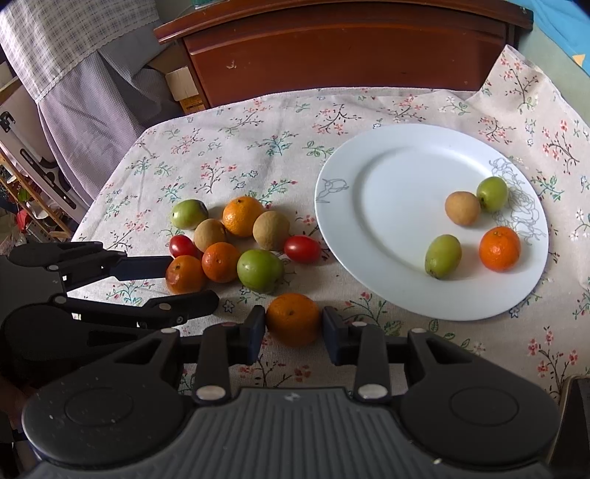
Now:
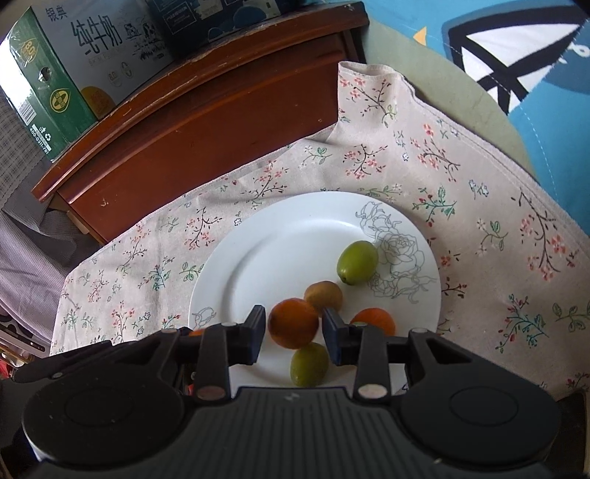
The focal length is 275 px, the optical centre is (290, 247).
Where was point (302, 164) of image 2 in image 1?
[442, 109]
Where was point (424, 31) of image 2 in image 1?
[583, 56]
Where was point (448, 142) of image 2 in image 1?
[577, 140]
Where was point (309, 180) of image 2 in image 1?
[447, 122]
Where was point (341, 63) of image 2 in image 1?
[508, 46]
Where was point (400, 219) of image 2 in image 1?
[524, 180]
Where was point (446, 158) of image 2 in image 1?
[569, 153]
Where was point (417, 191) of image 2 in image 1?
[535, 170]
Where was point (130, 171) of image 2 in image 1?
[277, 45]
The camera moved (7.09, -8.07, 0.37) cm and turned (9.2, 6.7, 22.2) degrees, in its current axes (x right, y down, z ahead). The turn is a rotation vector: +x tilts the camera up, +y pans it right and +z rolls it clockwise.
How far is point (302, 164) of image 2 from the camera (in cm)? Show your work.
Match in image 1: (442, 109)
Lens distortion: too large to triangulate
Estimated depth ≈ 31.3 cm
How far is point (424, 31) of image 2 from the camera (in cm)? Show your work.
Match in image 1: (583, 56)
Lens distortion: too large to triangulate
Estimated depth ≈ 13.3 cm
